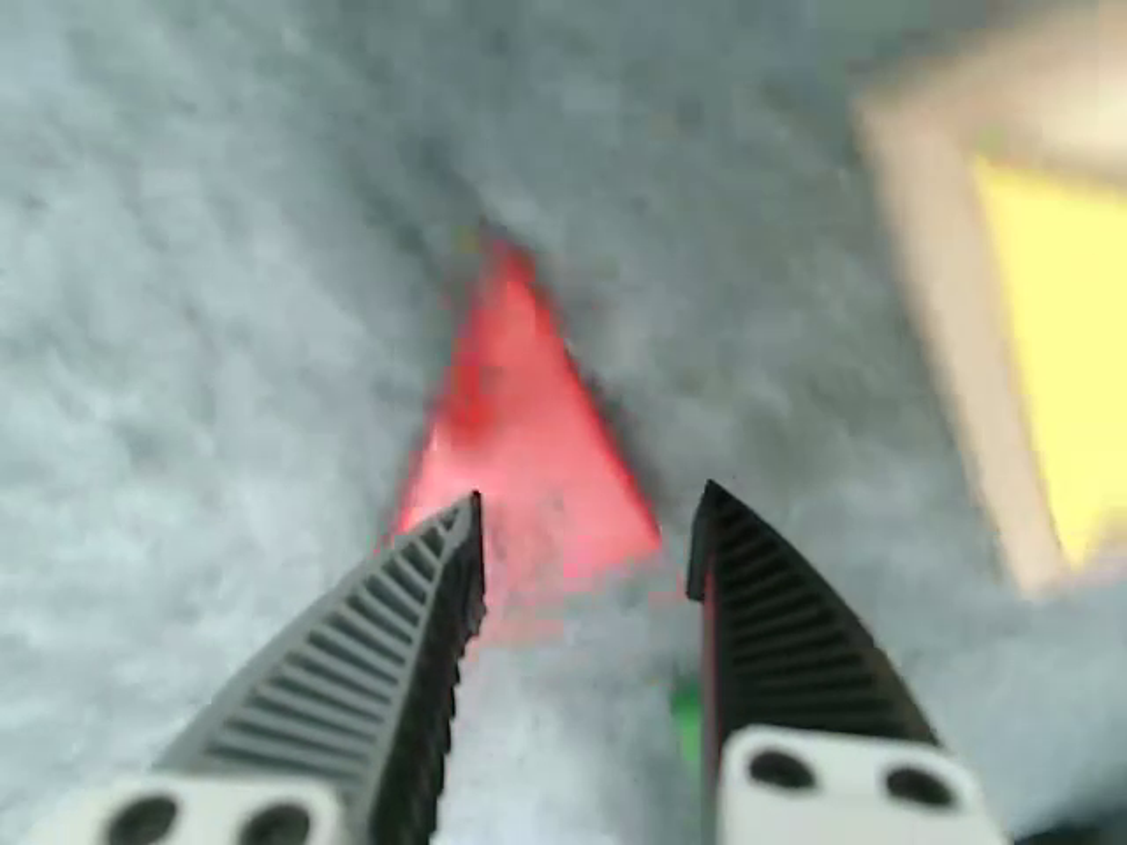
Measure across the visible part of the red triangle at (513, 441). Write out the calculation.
Physical span: about 3.8 cm
Opposite edges: (401, 496), (594, 402)
Apparent span = sqrt((594 - 401)^2 + (496 - 402)^2) = 215 px
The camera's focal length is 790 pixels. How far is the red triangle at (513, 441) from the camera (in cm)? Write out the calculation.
Depth = focal length * physical span / apparent span = 790 * 3.8 / 215 = 14.0 cm
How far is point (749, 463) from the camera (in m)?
0.14
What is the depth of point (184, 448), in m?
0.13
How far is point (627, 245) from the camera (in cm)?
11.0
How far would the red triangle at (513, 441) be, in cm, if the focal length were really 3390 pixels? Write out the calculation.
Depth = focal length * physical span / apparent span = 3390 * 3.8 / 215 = 59.9 cm
